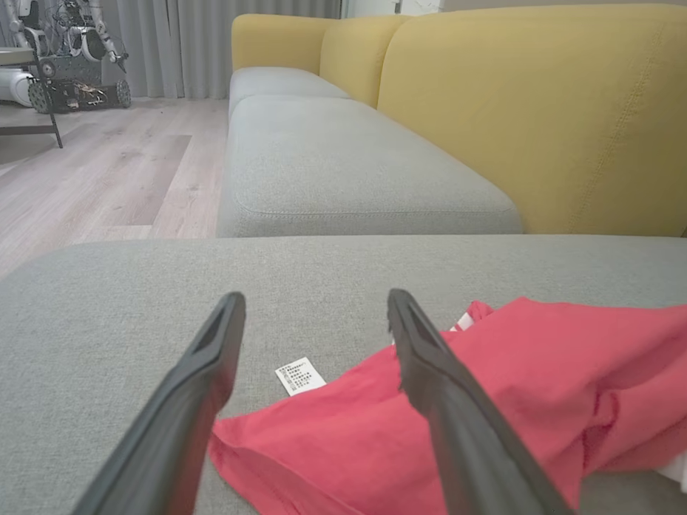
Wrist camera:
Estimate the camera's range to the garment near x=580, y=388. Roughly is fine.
Somewhere near 18 centimeters.

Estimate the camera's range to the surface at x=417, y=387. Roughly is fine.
Somewhere near 8 centimeters.

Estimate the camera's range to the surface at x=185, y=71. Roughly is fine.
Somewhere near 318 centimeters.

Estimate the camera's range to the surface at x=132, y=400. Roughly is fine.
Somewhere near 22 centimeters.

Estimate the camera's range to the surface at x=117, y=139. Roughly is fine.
Somewhere near 197 centimeters.

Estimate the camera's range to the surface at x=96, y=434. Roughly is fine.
Somewhere near 19 centimeters.

